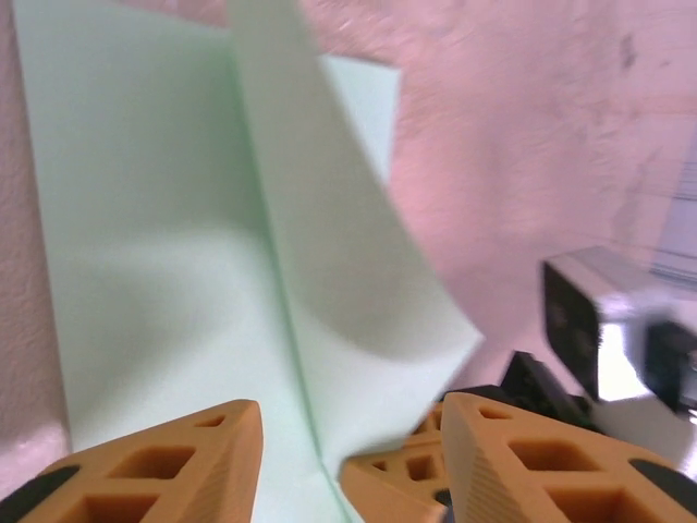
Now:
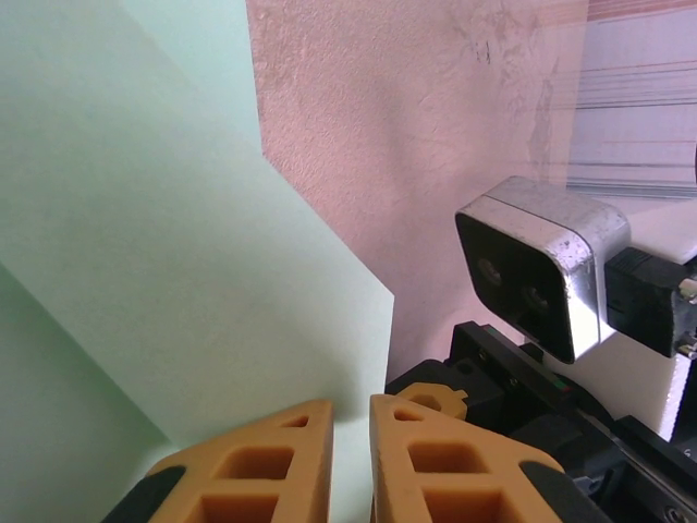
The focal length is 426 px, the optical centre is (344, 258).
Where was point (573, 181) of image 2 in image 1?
[658, 268]
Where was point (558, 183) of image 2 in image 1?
[639, 266]
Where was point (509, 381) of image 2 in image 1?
[544, 402]
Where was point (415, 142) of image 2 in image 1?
[503, 195]
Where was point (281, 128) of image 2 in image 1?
[409, 165]
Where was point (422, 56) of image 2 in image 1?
[522, 129]
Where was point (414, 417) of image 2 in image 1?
on the gripper
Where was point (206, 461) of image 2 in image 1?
on the gripper
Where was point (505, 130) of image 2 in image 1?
[589, 202]
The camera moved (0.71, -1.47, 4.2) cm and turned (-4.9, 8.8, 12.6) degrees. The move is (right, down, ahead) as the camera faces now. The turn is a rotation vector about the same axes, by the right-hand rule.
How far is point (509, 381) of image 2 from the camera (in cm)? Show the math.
Match in image 1: (544, 402)
Lens distortion: small
With the camera's turn undone = (544, 402) rotated by (4.9, -8.8, -12.6) degrees = (486, 319)
Parallax in y = 319 - 381 = -62 px
Pixels from centre = 319 - 258 = 61 px
Depth = (focal length × move down - pixels from centre × move ahead) / parallax = (426 × (-1.47) - 61 × 4.2) / (-62) = (-626.22 - 256.2) / (-62) = -882.42 / (-62) = 14.2 cm
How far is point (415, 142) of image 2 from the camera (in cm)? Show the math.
Match in image 1: (503, 195)
Lens distortion: small
With the camera's turn undone = (503, 195) rotated by (4.9, -8.8, -12.6) degrees = (414, 135)
Parallax in y = 135 - 142 = -7 px, too small to triangulate
Estimated depth ≈ 17.0 cm
